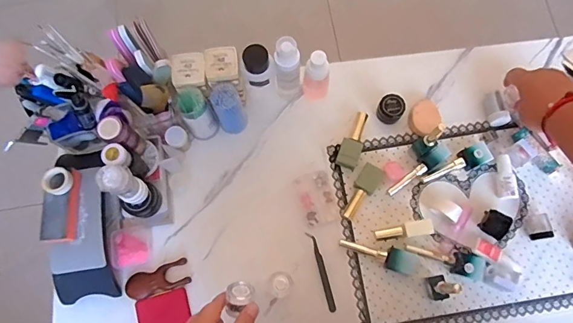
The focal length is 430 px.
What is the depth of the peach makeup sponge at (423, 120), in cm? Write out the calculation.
Edges: (410, 129), (436, 106)
Actual size ≈ 5.4 cm
Size in pixels = sqrt((436 - 410)^2 + (129 - 106)^2) = 35 px
Distance = focal length * actual size / size in pixels = 430 * 5.4 / 35 = 66.3 cm
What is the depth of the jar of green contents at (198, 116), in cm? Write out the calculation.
Edges: (183, 87), (210, 138)
Actual size ≈ 8.4 cm
Size in pixels = sqrt((210 - 183)^2 + (138 - 87)^2) = 58 px
Distance = focal length * actual size / size in pixels = 430 * 8.4 / 58 = 62.3 cm
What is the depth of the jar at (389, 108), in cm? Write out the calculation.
Edges: (391, 92), (391, 124)
Actual size ≈ 4.9 cm
Size in pixels = 124 - 92 = 32 px
Distance = focal length * actual size / size in pixels = 430 * 4.9 / 32 = 65.8 cm
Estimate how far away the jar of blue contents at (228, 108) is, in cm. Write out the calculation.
Edges: (218, 84), (239, 132)
Actual size ≈ 7.9 cm
Size in pixels = sqrt((239 - 218)^2 + (132 - 84)^2) = 52 px
Distance = focal length * actual size / size in pixels = 430 * 7.9 / 52 = 65.3 cm
